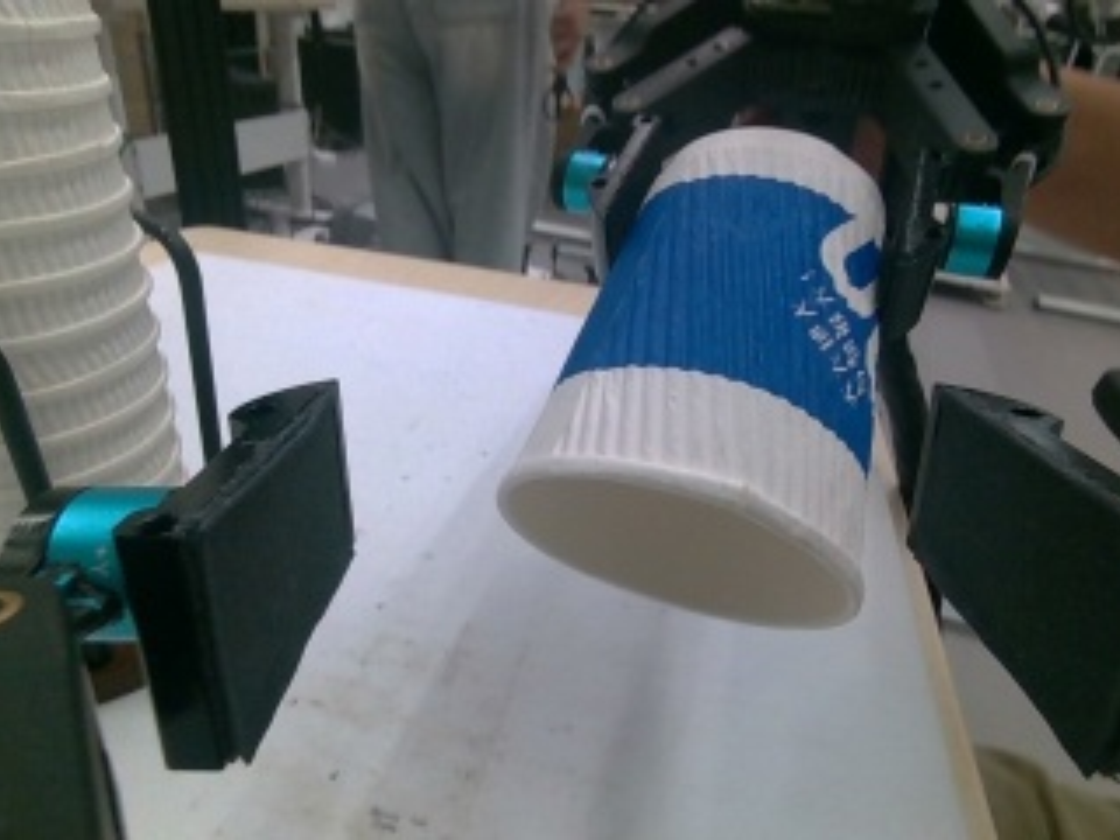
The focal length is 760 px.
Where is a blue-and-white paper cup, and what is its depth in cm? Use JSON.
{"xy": [684, 484], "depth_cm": 11.4}
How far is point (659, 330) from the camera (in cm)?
13.5
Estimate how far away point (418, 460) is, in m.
0.364
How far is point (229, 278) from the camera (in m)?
0.545
